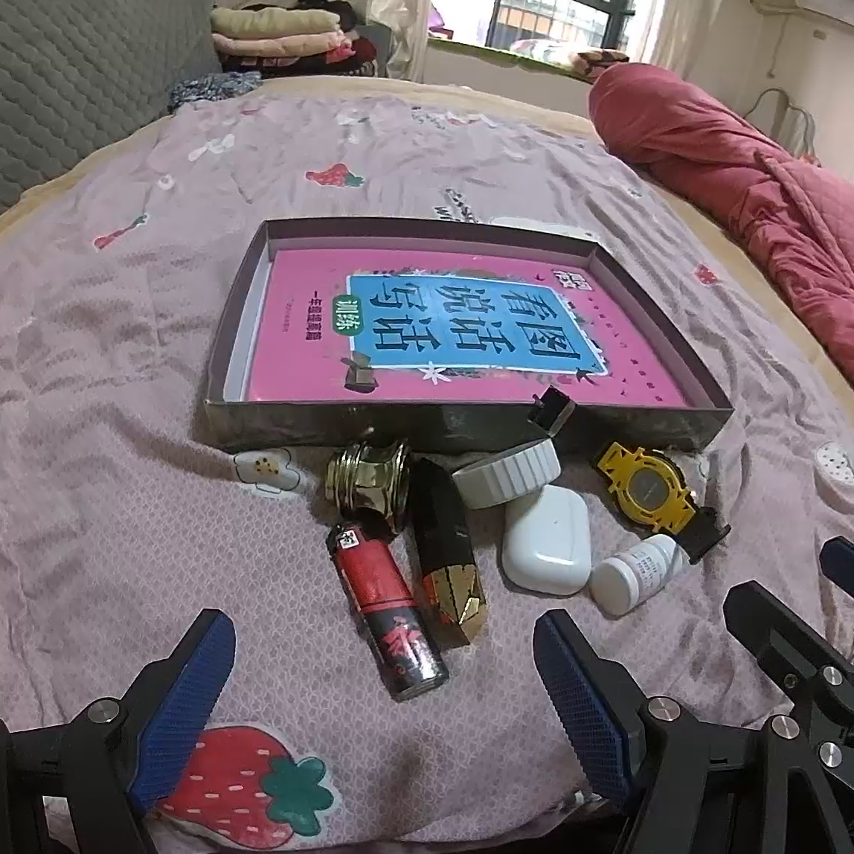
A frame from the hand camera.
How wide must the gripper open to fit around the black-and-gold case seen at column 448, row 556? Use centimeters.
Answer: Close to 2.3 centimeters.
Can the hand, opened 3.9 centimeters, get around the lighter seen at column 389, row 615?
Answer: Yep
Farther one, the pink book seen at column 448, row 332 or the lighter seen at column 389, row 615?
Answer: The pink book is farther.
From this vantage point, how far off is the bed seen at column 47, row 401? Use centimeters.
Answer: Roughly 22.1 centimeters from the viewpoint.
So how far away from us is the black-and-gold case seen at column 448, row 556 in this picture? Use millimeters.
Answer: Around 188 millimeters.
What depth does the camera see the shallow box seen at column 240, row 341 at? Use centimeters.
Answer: 25.3 centimeters, roughly.
